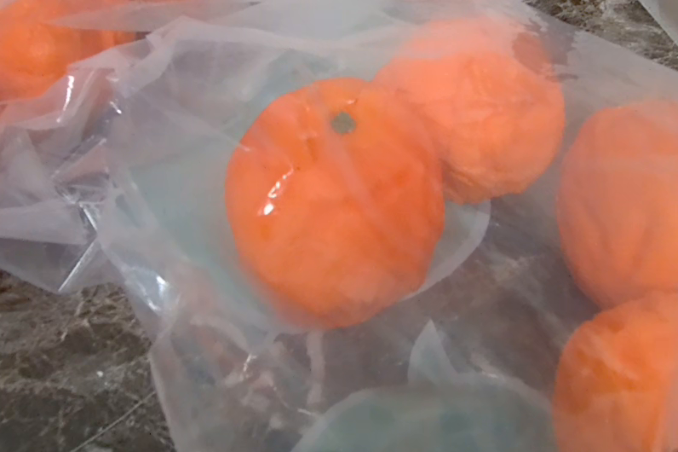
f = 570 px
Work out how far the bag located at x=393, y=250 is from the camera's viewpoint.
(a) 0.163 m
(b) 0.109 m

(a) 0.163 m

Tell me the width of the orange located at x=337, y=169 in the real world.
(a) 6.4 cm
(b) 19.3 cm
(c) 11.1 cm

(a) 6.4 cm

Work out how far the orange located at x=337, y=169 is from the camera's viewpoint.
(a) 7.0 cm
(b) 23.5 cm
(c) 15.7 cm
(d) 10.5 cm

(c) 15.7 cm

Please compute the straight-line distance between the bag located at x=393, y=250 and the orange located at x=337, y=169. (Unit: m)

0.027 m.

